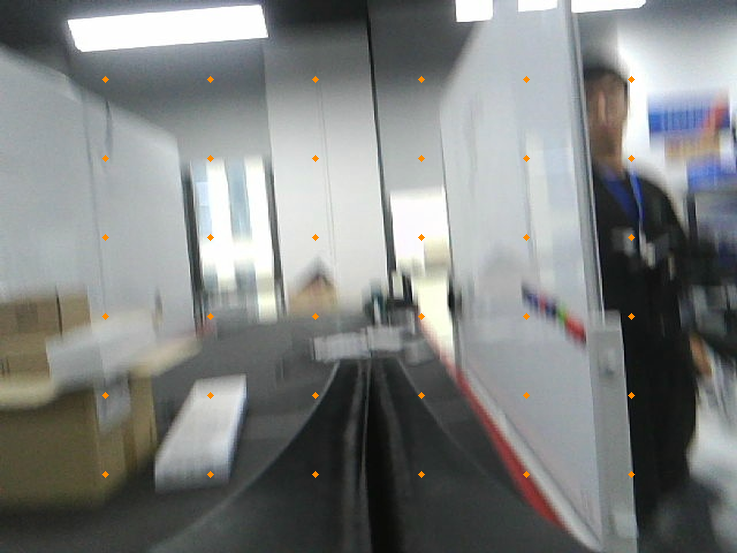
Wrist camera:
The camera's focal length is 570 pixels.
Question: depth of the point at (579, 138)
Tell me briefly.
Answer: Roughly 73.8 centimetres.

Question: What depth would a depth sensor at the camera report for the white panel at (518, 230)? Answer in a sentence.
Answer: It's about 105.1 centimetres away.

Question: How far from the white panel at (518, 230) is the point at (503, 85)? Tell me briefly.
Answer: About 27.8 centimetres, straight-line.

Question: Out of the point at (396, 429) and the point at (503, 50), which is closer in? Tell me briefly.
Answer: Should be the point at (396, 429).

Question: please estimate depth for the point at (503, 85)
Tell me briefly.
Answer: Approximately 108.2 centimetres.

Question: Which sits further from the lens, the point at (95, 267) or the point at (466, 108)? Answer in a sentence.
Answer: The point at (95, 267), it's more distant.

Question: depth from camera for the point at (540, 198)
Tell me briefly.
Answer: 90.3 centimetres or so.

